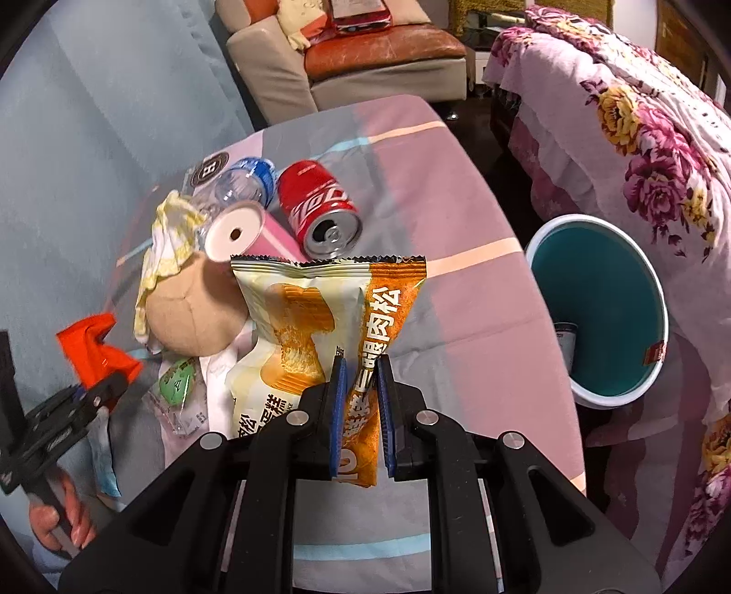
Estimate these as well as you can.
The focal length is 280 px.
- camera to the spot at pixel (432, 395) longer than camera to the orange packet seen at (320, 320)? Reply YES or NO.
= YES
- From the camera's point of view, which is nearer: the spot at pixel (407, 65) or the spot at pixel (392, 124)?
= spot at pixel (392, 124)
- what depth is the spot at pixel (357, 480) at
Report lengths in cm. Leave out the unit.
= 12.3
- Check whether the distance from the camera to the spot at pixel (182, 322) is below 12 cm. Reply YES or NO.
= NO
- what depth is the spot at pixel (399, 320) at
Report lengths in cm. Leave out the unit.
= 11.9
